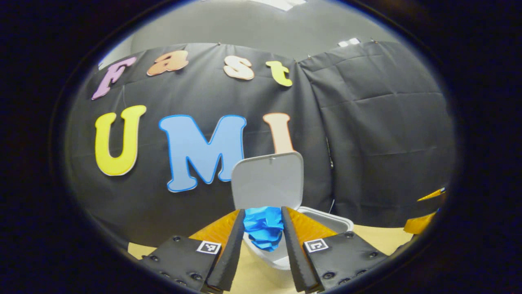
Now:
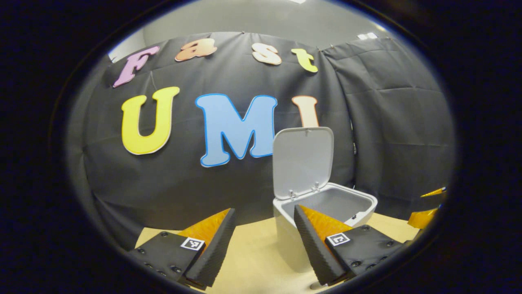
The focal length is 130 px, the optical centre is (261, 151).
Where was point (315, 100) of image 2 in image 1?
[287, 117]
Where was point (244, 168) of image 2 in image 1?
[213, 192]
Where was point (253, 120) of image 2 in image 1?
[220, 143]
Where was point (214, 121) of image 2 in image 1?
[179, 145]
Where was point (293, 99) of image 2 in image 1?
[265, 116]
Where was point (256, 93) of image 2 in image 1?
[224, 113]
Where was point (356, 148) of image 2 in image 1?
[333, 162]
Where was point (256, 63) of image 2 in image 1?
[226, 79]
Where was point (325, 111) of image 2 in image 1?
[299, 127]
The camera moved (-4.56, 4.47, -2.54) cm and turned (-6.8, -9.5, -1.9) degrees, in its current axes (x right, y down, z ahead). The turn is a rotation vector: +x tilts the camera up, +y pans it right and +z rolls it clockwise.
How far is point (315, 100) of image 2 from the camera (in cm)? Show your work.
In image 1: (287, 117)
Lens distortion: too large to triangulate
Depth by eye ≈ 67.9 cm
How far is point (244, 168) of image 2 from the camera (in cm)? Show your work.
In image 1: (213, 192)
Lens distortion: too large to triangulate
Depth by eye ≈ 53.2 cm
